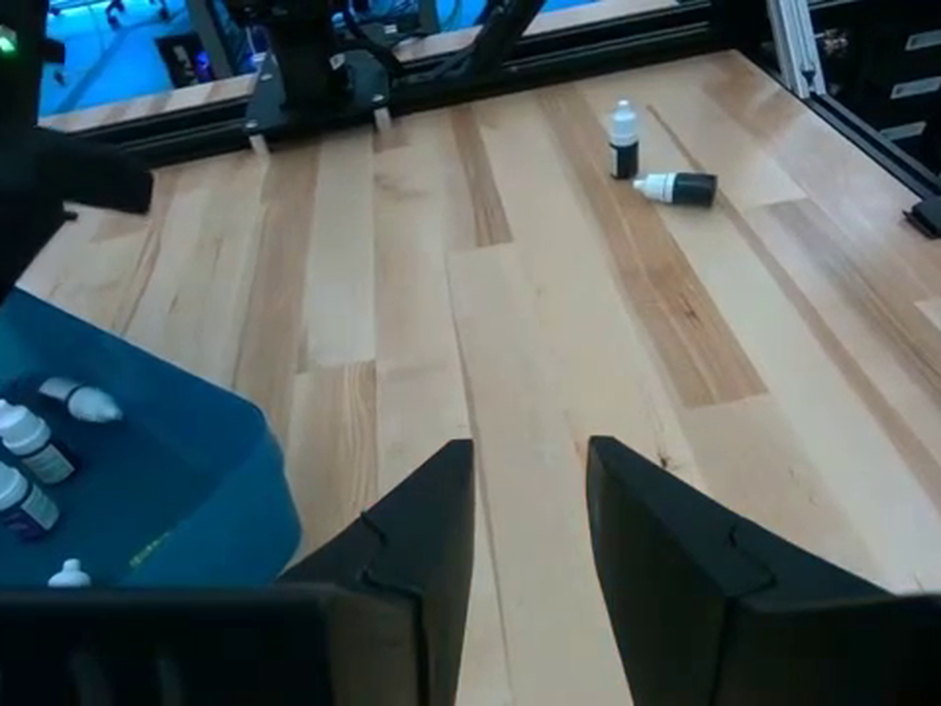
<question>Determine the left-right offset of the small whitish bottle at column 22, row 428 from the fingertips. No need to be exact.</question>
<answer>218 mm to the left</answer>
<question>Depth estimate for the small whitish bottle at column 22, row 428, please. No need to be exact.</question>
<answer>287 mm</answer>
